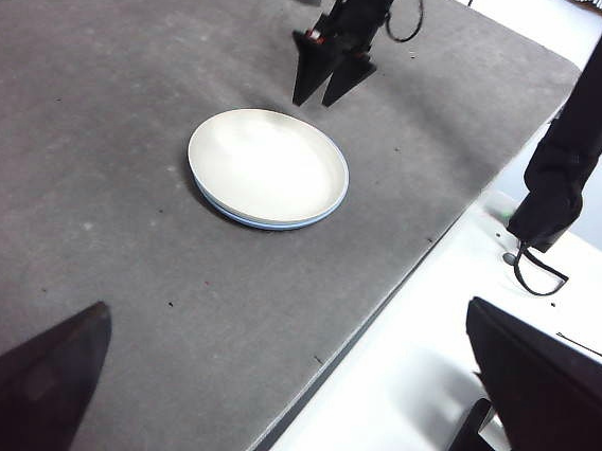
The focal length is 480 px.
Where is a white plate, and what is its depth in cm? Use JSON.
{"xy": [265, 165], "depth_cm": 63.0}
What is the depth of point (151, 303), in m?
0.49
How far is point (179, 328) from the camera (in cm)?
47.7
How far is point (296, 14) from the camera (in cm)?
91.4
